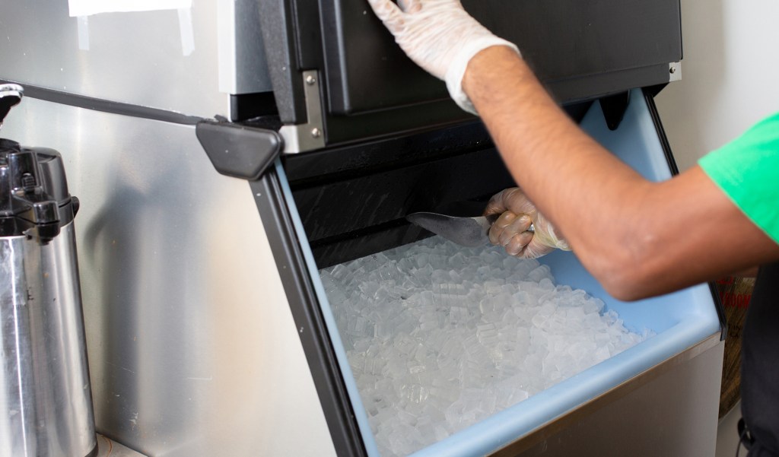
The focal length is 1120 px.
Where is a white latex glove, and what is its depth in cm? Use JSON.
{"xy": [519, 226], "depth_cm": 158.3}
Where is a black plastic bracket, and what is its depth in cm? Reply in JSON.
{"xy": [238, 148], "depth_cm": 115.8}
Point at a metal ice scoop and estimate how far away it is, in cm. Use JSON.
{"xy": [457, 226], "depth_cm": 158.3}
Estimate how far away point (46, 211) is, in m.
1.21
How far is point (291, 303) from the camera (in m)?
1.17
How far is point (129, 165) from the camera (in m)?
1.28
